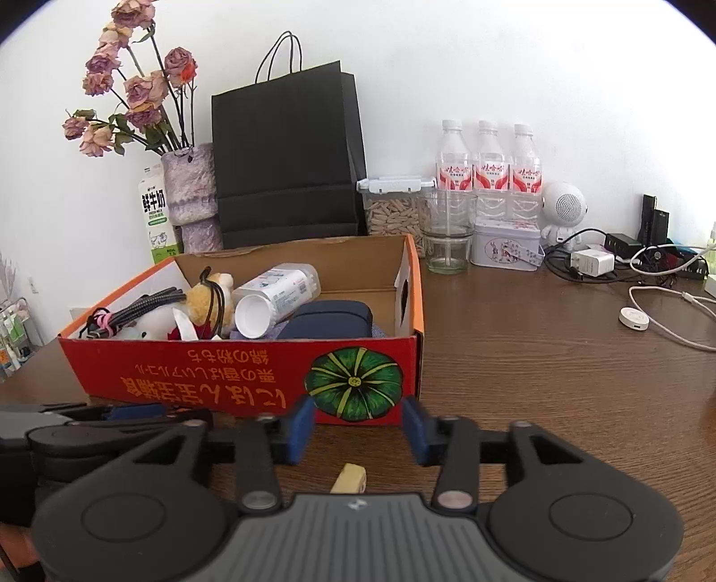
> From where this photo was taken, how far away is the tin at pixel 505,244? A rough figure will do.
44 cm
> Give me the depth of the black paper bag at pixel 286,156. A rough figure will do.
48 cm
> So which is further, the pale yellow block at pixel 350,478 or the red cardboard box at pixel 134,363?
the red cardboard box
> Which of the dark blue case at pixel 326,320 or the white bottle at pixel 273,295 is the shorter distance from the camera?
the dark blue case
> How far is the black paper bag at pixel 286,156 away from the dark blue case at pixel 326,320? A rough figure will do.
35 cm
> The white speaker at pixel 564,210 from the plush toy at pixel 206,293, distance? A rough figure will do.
54 cm
